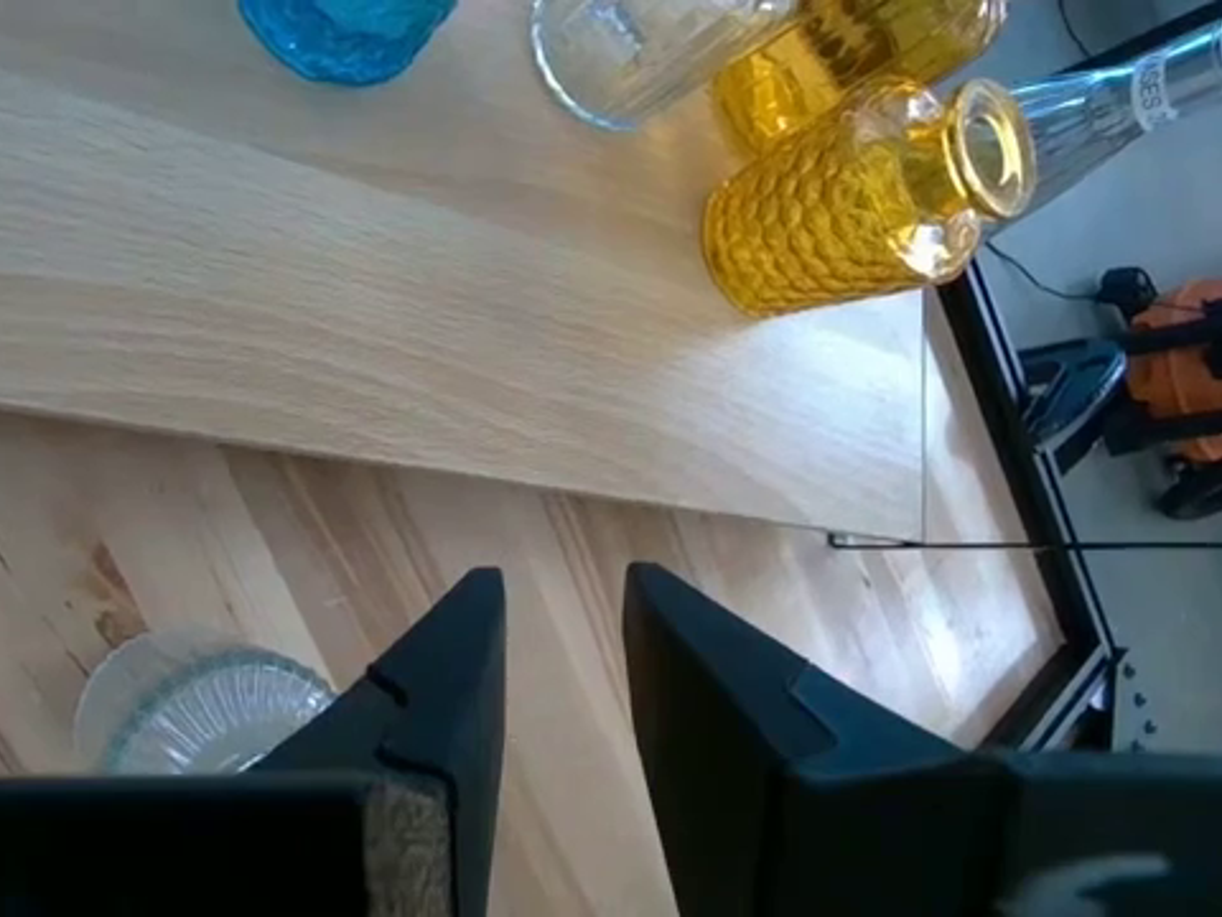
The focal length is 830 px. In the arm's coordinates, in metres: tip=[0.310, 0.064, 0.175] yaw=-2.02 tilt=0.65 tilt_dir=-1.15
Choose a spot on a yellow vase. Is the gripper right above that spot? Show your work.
Yellow vase: at (843, 220)
Where the gripper would land: (269, 575)
Error right in the image ≈ 0.160 m
Error up in the image ≈ 0.117 m
Image right, in the arm's axes = (cos(yaw), sin(yaw)) = (cos(-2.02), sin(-2.02)) = (-0.434, -0.901)
Image up, in the arm's axes = (-sin(yaw), cos(yaw)) = (0.901, -0.434)
Move = error right × image right + error up × image up = 0.160 × (-0.434, -0.901) + 0.117 × (0.901, -0.434) = (0.036, -0.195) m
New position = tip + move = (0.310, 0.064) + (0.036, -0.195) = (0.346, -0.131) m
Length of the move = √(0.036² + (-0.195)²) = 0.198 m
Lined up (within 0.02 m)? 0.198 ≥ 0.02, so no
